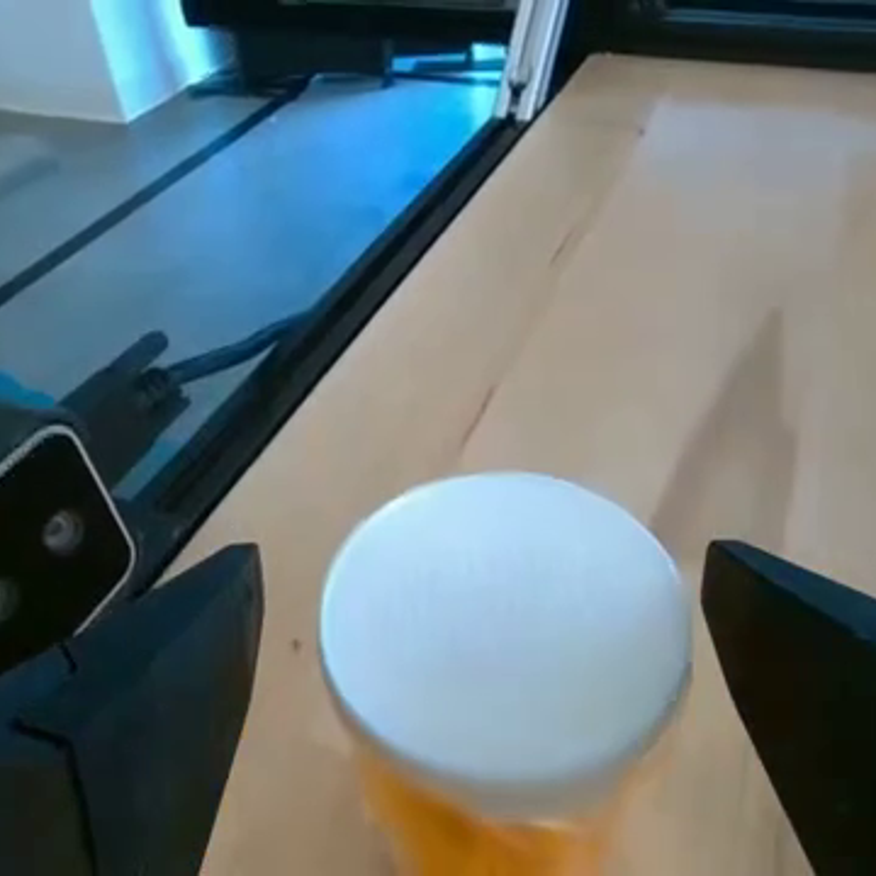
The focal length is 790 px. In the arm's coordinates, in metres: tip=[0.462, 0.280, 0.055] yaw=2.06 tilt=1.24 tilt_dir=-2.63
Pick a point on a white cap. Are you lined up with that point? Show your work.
White cap: pixel (504, 631)
Spot straight below the gripper: (494, 573)
Error right in the picture ≈ 0.001 m
Error up in the picture ≈ -0.015 m
Picture right, in the arm's axes = (cos(yaw), sin(yaw)) = (cos(2.06), sin(2.06)) = (-0.470, 0.883)
Picture up, in the arm's axes = (-sin(yaw), cos(yaw)) = (-0.883, -0.470)
Move = error right · picture right + error up · picture up = 0.001 · (-0.470, 0.883) + (-0.015) · (-0.883, -0.470) = (0.013, 0.008) m
Goal = tip + move = (0.462, 0.280) + (0.013, 0.008) = (0.475, 0.288) m
Length of the move = √(0.013² + 0.008²) = 0.015 m
Lined up (within 0.02 m)? 0.015 < 0.02, so yes
